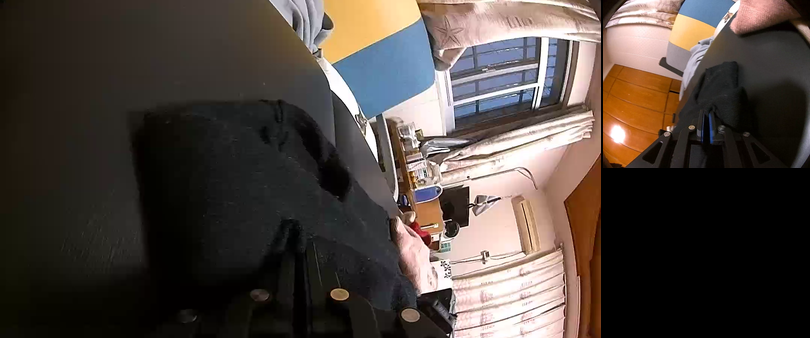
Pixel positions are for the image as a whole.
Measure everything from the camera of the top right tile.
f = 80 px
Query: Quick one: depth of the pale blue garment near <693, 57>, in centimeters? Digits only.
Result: 73.0
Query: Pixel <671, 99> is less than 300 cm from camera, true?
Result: yes
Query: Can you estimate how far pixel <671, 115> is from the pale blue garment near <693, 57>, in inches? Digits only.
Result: 38.8
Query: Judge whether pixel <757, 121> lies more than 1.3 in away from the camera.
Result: yes
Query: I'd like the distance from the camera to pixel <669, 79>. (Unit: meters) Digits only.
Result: 1.501
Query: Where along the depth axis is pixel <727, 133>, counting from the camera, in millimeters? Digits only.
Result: 67
